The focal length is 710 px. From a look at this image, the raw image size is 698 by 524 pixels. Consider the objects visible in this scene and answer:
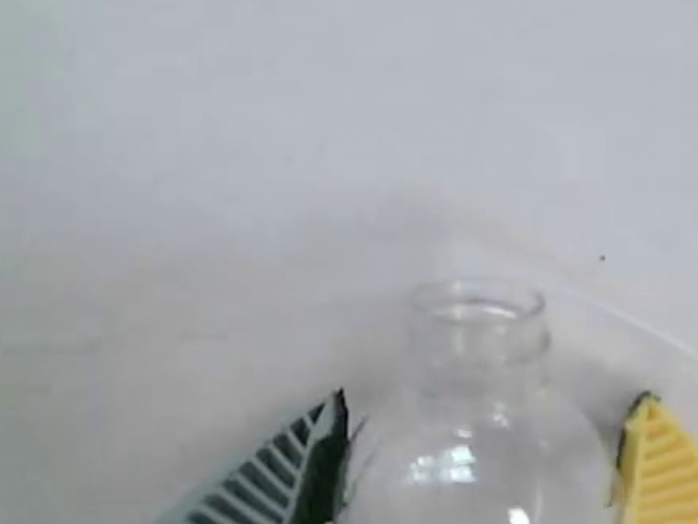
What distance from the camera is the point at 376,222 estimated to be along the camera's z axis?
0.130m

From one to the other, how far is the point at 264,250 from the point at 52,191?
1.58 inches

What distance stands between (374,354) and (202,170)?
0.046 meters

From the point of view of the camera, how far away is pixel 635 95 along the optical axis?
0.117 metres

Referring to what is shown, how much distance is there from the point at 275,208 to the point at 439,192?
0.098 feet

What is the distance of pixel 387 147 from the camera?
0.413 ft

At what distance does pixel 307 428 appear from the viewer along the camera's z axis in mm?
119

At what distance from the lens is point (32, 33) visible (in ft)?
0.425

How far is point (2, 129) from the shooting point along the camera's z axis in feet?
0.442

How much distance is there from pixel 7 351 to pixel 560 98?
0.117 meters

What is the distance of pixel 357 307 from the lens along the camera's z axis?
5.33 inches

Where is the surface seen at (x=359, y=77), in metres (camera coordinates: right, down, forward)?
(0.002, -0.031, 0.123)

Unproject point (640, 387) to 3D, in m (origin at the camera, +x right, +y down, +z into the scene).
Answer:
(0.056, 0.024, 0.132)

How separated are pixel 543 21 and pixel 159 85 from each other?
0.066m

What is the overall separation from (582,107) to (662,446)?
0.057 meters

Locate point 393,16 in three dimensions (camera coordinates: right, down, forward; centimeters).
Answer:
(0.8, -4.0, 12.0)

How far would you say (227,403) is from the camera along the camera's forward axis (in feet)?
0.475

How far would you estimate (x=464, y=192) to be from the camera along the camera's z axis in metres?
0.126
